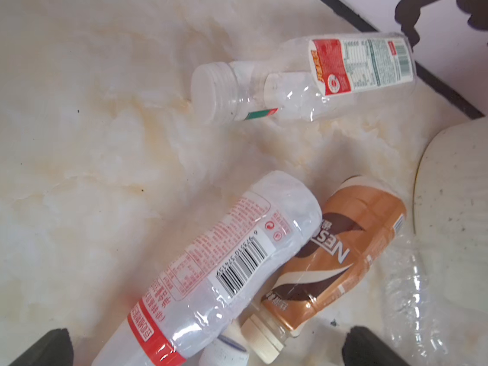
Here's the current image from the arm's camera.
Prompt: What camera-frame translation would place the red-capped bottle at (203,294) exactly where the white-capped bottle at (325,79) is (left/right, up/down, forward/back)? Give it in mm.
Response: 90 mm to the right / 136 mm up / 37 mm forward

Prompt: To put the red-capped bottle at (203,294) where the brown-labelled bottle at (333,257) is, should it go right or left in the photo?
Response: right

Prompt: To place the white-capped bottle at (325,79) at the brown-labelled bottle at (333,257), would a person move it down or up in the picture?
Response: down

